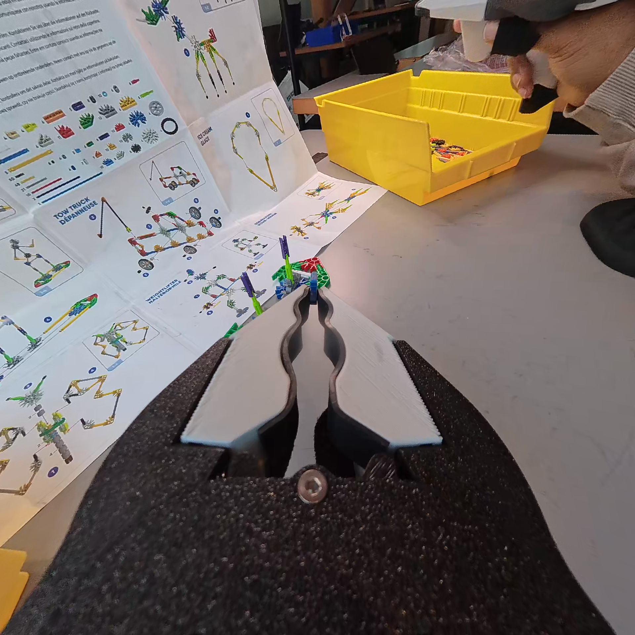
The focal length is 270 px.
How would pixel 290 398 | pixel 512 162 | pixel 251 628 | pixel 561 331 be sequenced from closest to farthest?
pixel 251 628 → pixel 290 398 → pixel 561 331 → pixel 512 162

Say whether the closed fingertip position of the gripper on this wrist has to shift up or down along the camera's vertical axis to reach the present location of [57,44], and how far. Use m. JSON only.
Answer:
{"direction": "up", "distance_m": 0.218}

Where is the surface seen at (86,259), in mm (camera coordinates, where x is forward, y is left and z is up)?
(307, 267, 67)

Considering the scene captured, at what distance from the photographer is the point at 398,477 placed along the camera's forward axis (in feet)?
0.192

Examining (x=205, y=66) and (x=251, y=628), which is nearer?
(x=251, y=628)

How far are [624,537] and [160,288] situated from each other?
42.7cm

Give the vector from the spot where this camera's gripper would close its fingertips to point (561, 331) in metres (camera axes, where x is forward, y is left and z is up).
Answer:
(0.063, -0.198, -0.026)

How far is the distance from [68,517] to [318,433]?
0.173m

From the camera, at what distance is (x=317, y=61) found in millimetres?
2719

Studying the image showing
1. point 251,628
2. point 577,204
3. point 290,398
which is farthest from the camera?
point 577,204

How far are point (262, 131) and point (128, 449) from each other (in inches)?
18.44

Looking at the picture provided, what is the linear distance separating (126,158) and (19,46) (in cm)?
9.3

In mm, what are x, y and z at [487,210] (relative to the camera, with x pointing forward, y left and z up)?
(345, -220, 139)

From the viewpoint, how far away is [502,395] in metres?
0.190

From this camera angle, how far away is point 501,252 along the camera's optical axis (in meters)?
0.289

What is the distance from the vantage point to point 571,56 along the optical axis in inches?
9.05

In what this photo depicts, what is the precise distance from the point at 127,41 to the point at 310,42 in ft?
10.628

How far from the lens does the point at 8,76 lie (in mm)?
210

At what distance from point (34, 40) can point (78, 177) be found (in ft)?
0.323

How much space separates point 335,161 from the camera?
0.518 meters

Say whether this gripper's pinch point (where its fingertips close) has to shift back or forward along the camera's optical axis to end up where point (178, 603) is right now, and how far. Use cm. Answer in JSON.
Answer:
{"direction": "back", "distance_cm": 11.4}

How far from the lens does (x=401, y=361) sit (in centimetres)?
8.8

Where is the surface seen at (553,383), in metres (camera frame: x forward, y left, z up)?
(0.190, -0.168, -0.047)

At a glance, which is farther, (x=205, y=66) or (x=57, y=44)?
(x=205, y=66)

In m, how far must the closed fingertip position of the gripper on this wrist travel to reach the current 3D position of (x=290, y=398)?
0.086

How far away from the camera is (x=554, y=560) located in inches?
1.82

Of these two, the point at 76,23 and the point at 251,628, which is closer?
the point at 251,628
